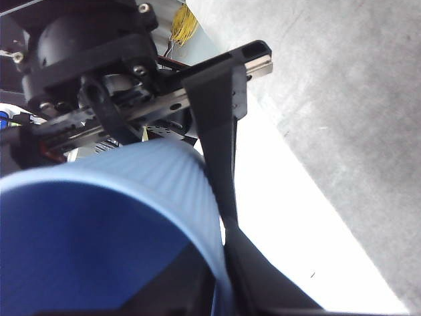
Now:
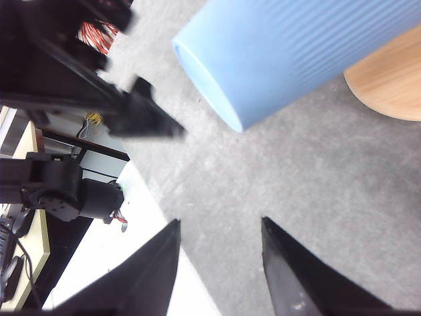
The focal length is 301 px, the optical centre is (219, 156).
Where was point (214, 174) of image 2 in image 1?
[364, 88]
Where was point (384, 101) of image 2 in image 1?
out of view
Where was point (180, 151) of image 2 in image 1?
[306, 60]
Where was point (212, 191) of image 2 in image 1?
[360, 111]
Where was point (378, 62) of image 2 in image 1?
out of view
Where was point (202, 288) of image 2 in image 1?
[343, 229]
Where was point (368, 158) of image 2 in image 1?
out of view
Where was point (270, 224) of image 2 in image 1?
on the gripper
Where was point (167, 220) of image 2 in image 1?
[289, 145]
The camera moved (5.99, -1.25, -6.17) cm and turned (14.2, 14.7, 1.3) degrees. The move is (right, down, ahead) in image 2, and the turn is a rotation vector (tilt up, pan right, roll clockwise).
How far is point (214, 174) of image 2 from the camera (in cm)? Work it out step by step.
In image 1: (364, 88)
Lens distortion: small
Corrected for the turn = (364, 88) rotated by (-14.2, -14.7, -1.3) degrees = (275, 164)
Disparity in x = 275 − 214 = 61 px
Pixels from centre = 275 − 219 = 56 px
Depth = (focal length × move right − pixels from centre × move ahead) ÷ disparity = (301 × 5.99 − 56 × (-6.17)) ÷ 61 = (1802.99 − (-345.52)) ÷ 61 = 2148.51 ÷ 61 = 35.2 cm
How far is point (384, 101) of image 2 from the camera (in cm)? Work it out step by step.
In image 1: out of view, so can't triangulate
Depth by eye ≈ 23.1 cm
